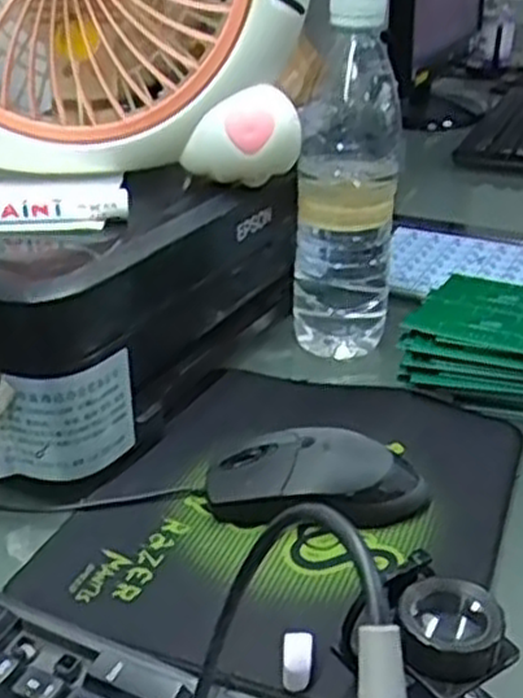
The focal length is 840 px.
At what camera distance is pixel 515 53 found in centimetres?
153.0

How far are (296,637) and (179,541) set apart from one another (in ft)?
0.329

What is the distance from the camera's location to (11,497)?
0.446 m

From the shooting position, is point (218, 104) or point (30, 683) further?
point (218, 104)

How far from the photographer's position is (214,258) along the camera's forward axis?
0.520 meters

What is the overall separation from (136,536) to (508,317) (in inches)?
11.07

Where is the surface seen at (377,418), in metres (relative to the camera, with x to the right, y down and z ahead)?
(0.070, 0.042, 0.507)

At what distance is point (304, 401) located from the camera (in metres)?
0.536

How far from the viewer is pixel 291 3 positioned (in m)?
0.488

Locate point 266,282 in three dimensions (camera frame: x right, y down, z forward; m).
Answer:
(0.004, -0.045, 0.593)

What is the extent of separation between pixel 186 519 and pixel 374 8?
31.5cm

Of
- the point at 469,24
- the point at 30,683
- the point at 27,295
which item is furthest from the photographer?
the point at 469,24

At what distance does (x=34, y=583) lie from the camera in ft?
1.264

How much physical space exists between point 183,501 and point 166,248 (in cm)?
13.5

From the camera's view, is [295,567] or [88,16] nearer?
[295,567]

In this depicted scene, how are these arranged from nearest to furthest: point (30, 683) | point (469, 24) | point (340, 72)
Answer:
point (30, 683), point (340, 72), point (469, 24)

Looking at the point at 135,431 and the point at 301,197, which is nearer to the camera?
the point at 135,431

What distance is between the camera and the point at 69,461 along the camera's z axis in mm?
435

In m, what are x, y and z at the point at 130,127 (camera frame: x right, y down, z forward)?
(-0.073, -0.122, 0.489)

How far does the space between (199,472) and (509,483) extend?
0.563 feet

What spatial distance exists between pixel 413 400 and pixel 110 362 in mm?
193

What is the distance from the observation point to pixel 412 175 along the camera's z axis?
1.239 metres

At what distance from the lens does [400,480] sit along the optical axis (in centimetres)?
43.2
